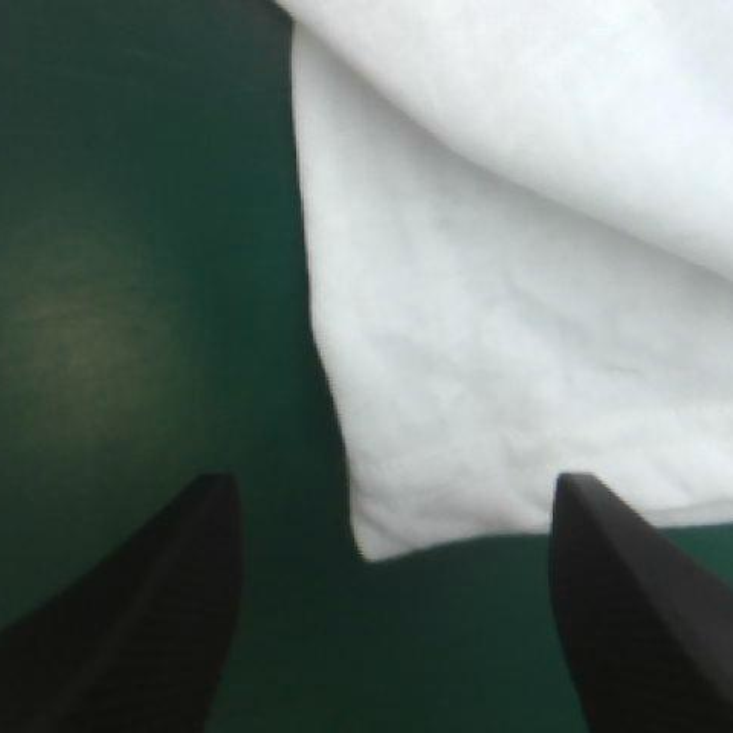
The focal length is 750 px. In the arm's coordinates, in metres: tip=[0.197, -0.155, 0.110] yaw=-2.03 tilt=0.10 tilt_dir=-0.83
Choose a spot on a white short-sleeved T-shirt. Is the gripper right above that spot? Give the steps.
White short-sleeved T-shirt: at (568, 306)
Where the gripper would land: (396, 453)
Error right in the picture ≈ 0.033 m
Error up in the picture ≈ 0.028 m
Picture right, in the arm's axes = (cos(yaw), sin(yaw)) = (cos(-2.03), sin(-2.03)) = (-0.443, -0.896)
Picture up, in the arm's axes = (-sin(yaw), cos(yaw)) = (0.896, -0.443)
Move = error right × picture right + error up × picture up = 0.033 × (-0.443, -0.896) + 0.028 × (0.896, -0.443) = (0.010, -0.042) m
Goal = tip + move = (0.197, -0.155) + (0.010, -0.042) = (0.207, -0.197) m
Length of the move = √(0.010² + (-0.042)²) = 0.043 m
Lined up (within 0.02 m)? 0.043 ≥ 0.02, so no
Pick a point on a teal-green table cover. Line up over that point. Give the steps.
Teal-green table cover: at (81, 306)
Where the gripper would land: (396, 453)
Error right in the picture ≈ -0.057 m
Error up in the picture ≈ 0.031 m
Picture right, in the arm's axes = (cos(yaw), sin(yaw)) = (cos(-2.03), sin(-2.03)) = (-0.443, -0.896)
Picture up, in the arm's axes = (-sin(yaw), cos(yaw)) = (0.896, -0.443)
Move = error right × picture right + error up × picture up = -0.057 × (-0.443, -0.896) + 0.031 × (0.896, -0.443) = (0.053, 0.037) m
Goal = tip + move = (0.197, -0.155) + (0.053, 0.037) = (0.250, -0.118) m
Length of the move = √(0.053² + 0.037²) = 0.065 m
Lined up to begin with (within 0.02 m)? 0.065 ≥ 0.02, so no
